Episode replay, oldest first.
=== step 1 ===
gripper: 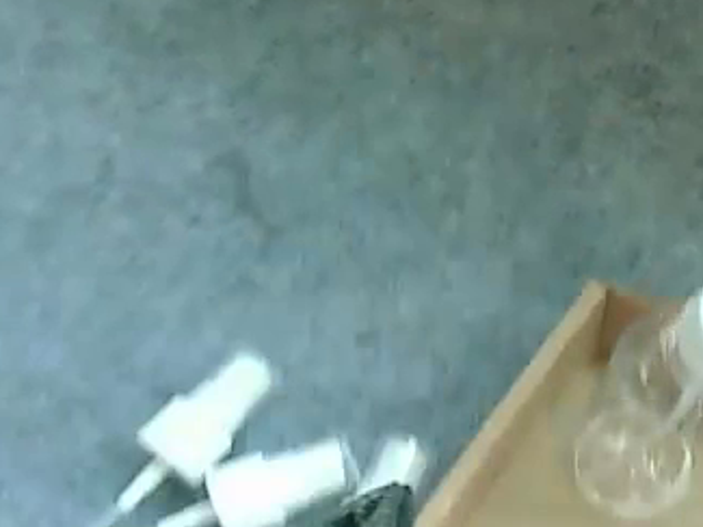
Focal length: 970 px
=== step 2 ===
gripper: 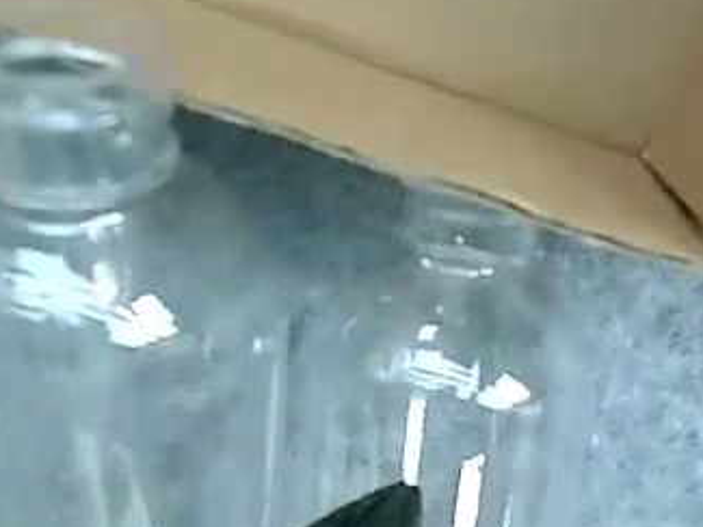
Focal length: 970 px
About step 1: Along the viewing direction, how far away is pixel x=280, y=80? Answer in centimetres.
36.6 cm
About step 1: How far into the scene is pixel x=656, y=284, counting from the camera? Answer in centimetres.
31.8 cm
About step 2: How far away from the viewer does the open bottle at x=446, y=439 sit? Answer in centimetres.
15.3 cm
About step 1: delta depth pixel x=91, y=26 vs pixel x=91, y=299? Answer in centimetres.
5.3 cm
